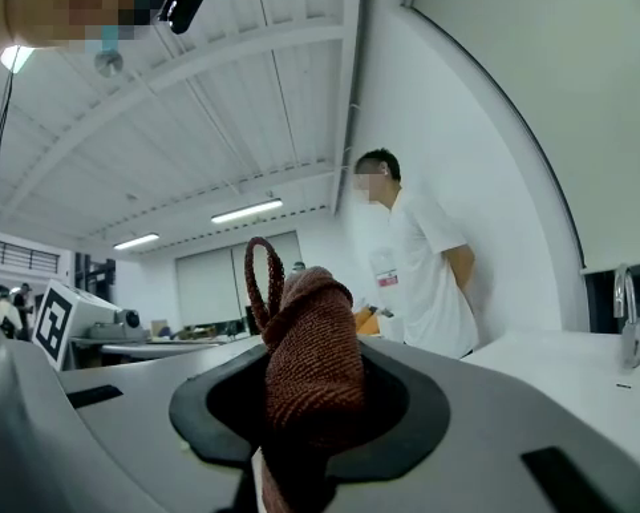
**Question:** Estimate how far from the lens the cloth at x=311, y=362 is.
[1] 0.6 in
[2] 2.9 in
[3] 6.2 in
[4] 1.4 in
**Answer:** [2] 2.9 in

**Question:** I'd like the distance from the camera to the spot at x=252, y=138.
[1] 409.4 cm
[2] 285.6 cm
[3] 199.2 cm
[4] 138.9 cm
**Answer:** [3] 199.2 cm

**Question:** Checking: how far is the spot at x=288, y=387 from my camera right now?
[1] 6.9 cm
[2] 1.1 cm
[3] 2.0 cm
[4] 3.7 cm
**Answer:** [1] 6.9 cm

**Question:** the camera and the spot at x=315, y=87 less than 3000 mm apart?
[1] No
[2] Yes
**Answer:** [2] Yes

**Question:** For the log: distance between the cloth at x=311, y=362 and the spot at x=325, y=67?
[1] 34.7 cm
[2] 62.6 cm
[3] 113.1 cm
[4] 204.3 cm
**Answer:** [4] 204.3 cm

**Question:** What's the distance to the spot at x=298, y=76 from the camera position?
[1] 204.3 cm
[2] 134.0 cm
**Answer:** [2] 134.0 cm

